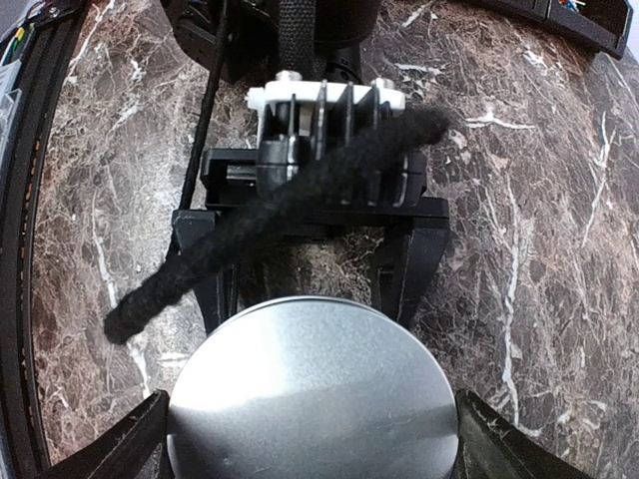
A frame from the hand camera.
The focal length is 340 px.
1. The lid at (312, 394) nearer to the lens than the surface at (361, 25)?
yes
2. Let me know the depth of the surface at (399, 316). Reply in plain English.
Roughly 14.3 cm.
3. Of the two, the surface at (467, 407) and the surface at (72, 199), which is closest to the camera? Reply in plain English.
Looks like the surface at (467, 407).
4. Tell me the distance between the surface at (31, 83) and the lid at (312, 394). Reply in plain English.
Straight line: 38.1 cm.
5. Is the surface at (232, 368) less than 7 cm out from the lens?
no
6. Measure how far the surface at (467, 407) and the surface at (232, 368) are from each other. Reply in plain English.
I'd say 6.6 cm.
7. Does the gap between the lens and the surface at (31, 83) exceed 10 cm?
yes
8. Not the pixel distance, the real one: how far is the surface at (267, 313) from the surface at (72, 199)? Reply in plain English.
Best guess: 21.3 cm.
